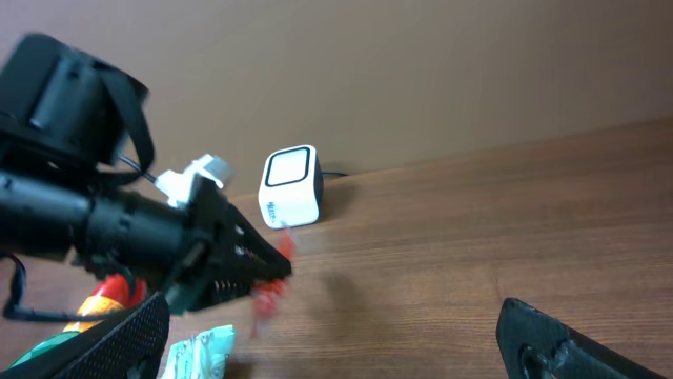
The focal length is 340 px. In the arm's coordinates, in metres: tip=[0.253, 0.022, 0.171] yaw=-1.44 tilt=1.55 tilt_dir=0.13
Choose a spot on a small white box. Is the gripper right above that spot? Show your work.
Small white box: at (290, 187)
Spot straight below the gripper: below the image
Offset right in the image ≈ -0.100 m
Offset up in the image ≈ 0.384 m
Image right, in the arm's axes = (cos(yaw), sin(yaw)) = (cos(-1.44), sin(-1.44)) = (0.130, -0.991)
Image up, in the arm's axes = (-sin(yaw), cos(yaw)) = (0.991, 0.130)
Move = offset right × image right + offset up × image up = -0.100 × (0.130, -0.991) + 0.384 × (0.991, 0.130) = (0.368, 0.149) m
Goal = tip + move = (0.253, 0.022) + (0.368, 0.149) = (0.621, 0.171) m
Length of the move = √(0.368² + 0.149²) = 0.397 m
Lined up (within 0.02 m)? 0.397 ≥ 0.02, so no
